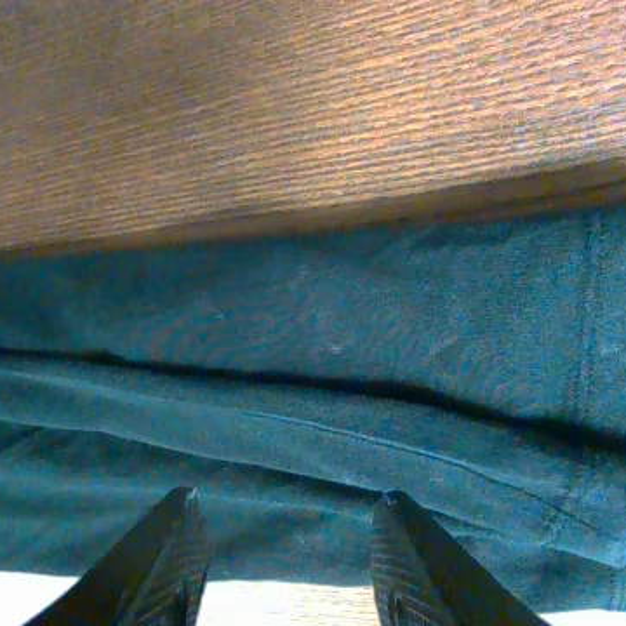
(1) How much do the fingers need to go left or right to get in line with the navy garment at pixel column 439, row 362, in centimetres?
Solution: It's 4.6 centimetres to the right.
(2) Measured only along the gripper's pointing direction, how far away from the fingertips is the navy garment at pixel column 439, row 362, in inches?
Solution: 3.1 inches or so.
